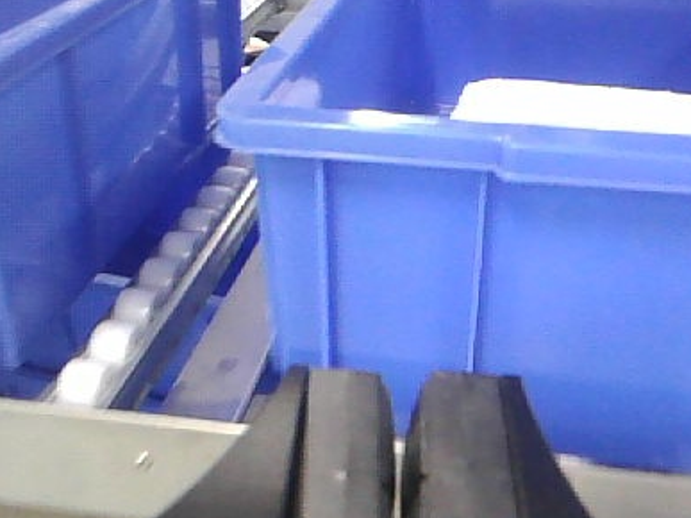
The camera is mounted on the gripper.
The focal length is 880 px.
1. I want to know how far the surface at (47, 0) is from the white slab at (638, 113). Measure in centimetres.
It's about 51.1 cm.
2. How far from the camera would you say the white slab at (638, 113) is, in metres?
About 0.600 m from the camera.
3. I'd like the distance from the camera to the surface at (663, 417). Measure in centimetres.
It's roughly 40.5 cm from the lens.
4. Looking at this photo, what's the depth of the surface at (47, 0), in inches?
I'd say 30.7 in.
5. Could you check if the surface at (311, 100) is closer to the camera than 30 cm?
no
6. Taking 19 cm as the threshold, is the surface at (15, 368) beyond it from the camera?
yes
